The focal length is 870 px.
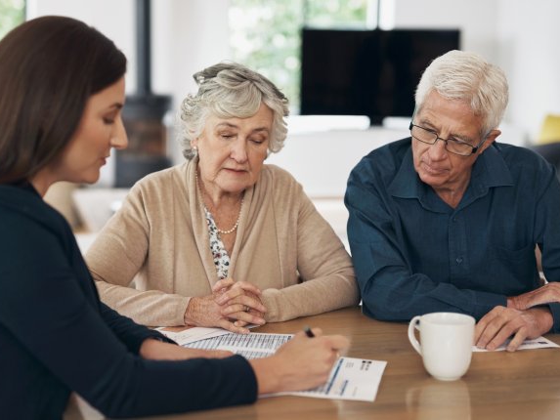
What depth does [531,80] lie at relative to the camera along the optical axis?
6868mm

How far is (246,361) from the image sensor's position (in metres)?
1.30

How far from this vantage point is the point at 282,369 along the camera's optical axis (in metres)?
1.33

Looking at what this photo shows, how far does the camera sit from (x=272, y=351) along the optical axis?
1571 millimetres

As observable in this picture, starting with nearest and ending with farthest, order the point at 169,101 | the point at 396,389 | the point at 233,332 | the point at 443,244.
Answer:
the point at 396,389 < the point at 233,332 < the point at 443,244 < the point at 169,101

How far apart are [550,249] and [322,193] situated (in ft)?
17.6

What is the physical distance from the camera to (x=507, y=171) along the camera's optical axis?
2.06 meters

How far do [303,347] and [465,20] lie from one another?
6.56m

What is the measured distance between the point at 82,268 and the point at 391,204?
92 centimetres

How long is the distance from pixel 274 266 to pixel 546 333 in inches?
27.3

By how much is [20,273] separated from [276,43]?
262 inches

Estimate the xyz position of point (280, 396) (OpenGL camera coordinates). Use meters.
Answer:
(0.00, -0.29, -1.33)

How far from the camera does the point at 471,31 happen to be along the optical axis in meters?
7.50

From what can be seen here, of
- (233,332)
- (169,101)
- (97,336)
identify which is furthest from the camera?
(169,101)

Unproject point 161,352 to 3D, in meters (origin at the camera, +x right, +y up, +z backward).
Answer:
(-0.20, -0.24, -1.50)

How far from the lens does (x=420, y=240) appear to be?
2.05 m

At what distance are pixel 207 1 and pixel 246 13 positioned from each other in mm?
370

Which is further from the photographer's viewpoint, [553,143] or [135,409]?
[553,143]

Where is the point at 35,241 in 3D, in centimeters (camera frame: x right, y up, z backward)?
(-32, -4, -114)

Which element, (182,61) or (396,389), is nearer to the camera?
(396,389)

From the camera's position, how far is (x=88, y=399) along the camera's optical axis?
1.19 meters

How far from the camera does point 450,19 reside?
7.48 metres
